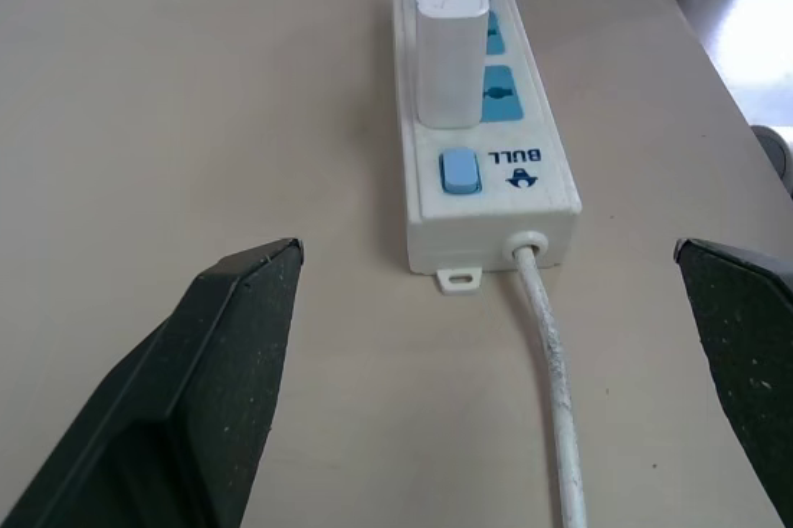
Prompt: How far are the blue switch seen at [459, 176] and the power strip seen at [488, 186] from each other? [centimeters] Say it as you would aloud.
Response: one centimetre

